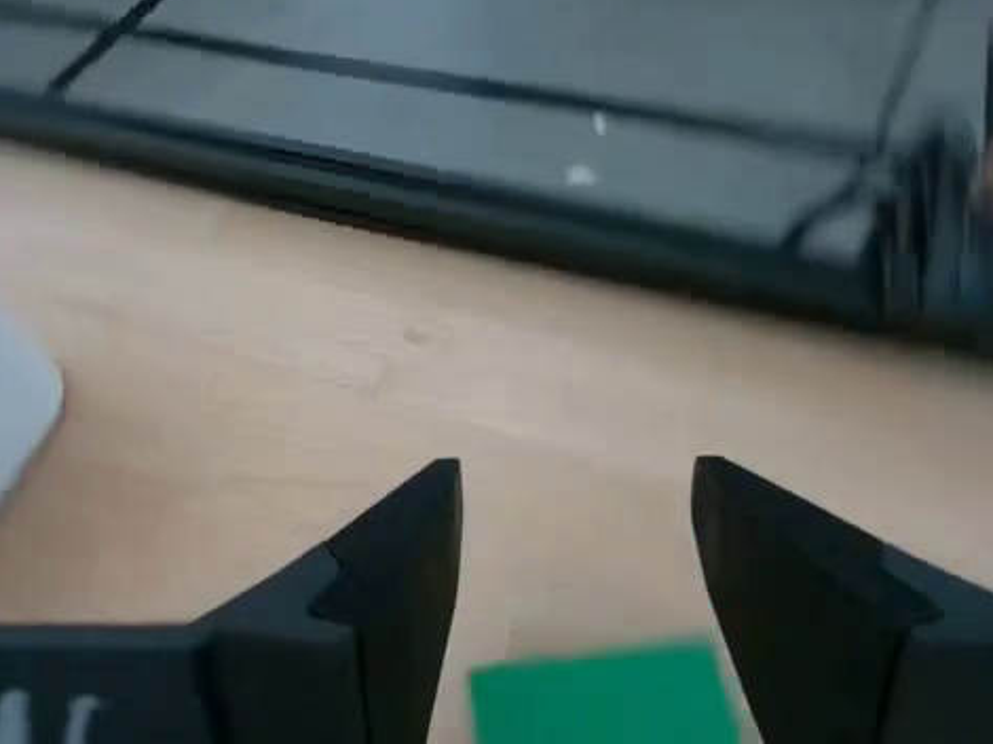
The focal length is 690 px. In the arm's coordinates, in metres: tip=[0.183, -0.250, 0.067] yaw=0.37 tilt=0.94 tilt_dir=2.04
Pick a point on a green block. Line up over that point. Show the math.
Green block: at (601, 698)
Spot straight below the gripper: (585, 599)
Gap right in the image ≈ 0.002 m
Gap up in the image ≈ -0.022 m
Image right, in the arm's axes = (cos(yaw), sin(yaw)) = (cos(0.37), sin(0.37)) = (0.932, 0.362)
Image up, in the arm's axes = (-sin(yaw), cos(yaw)) = (-0.362, 0.932)
Move = gap right · image right + gap up · image up = 0.002 · (0.932, 0.362) + (-0.022) · (-0.362, 0.932) = (0.010, -0.020) m
Target = tip + move = (0.183, -0.250) + (0.010, -0.020) = (0.193, -0.270) m
Length of the move = √(0.010² + (-0.020)²) = 0.022 m
Lined up to begin with (within 0.02 m)? 0.022 ≥ 0.02, so no
